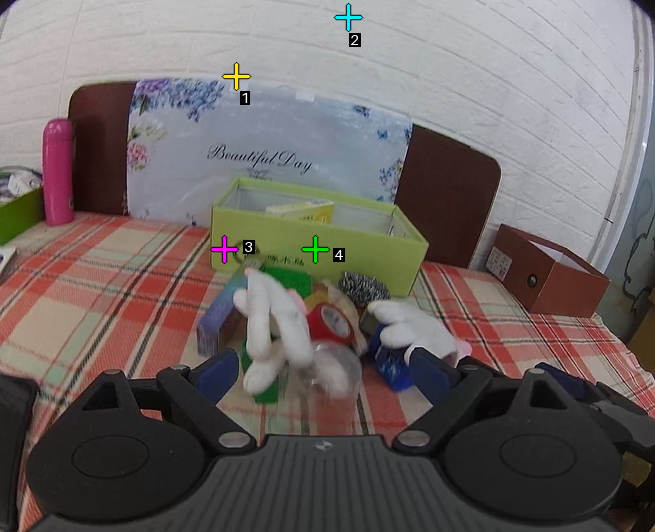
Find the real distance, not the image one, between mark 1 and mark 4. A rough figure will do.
33cm
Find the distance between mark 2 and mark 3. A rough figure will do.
43cm
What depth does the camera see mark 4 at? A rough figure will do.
37cm
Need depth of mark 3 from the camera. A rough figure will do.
37cm
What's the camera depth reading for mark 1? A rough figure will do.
41cm
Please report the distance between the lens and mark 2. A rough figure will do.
37cm
